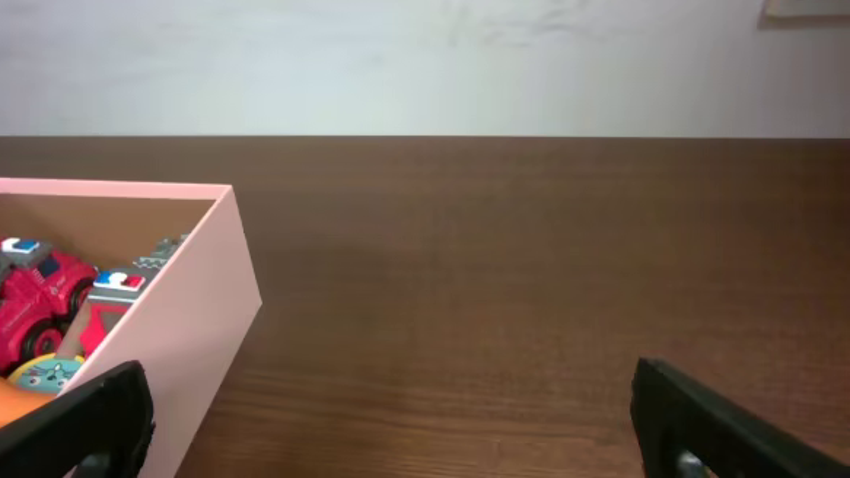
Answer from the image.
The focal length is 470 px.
If we only count the gripper's forward direction, how far is the red car located at (2, 295) from the fingertips (cm)?

17.1 cm.

Relative to where the hand is now, is the red car located at (2, 295) left or right?

Left.

